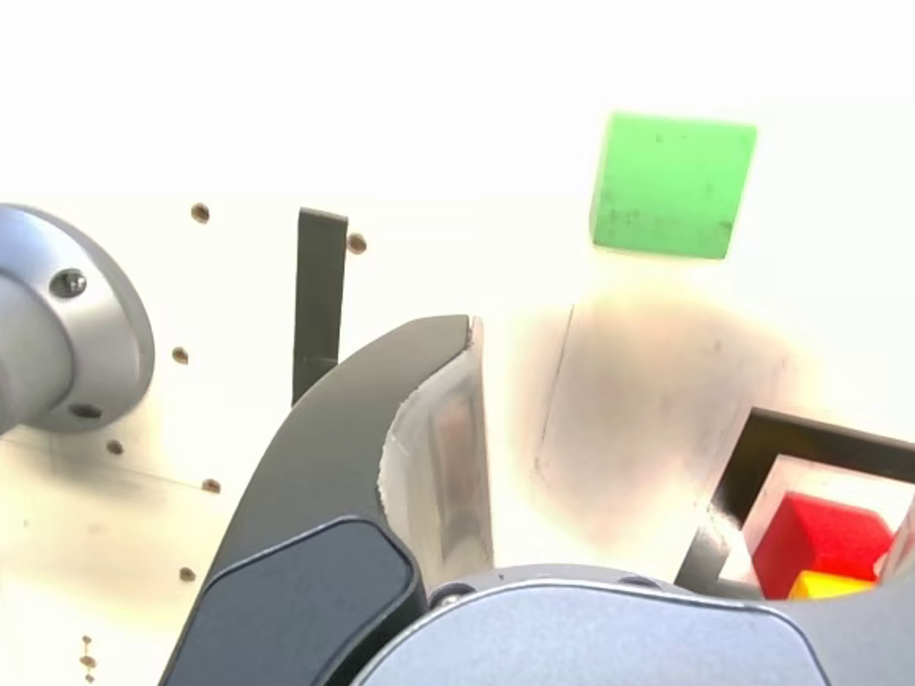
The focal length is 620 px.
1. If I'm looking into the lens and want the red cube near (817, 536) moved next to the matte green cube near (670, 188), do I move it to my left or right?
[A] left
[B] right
B
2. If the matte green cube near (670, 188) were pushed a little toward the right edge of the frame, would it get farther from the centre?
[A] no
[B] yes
B
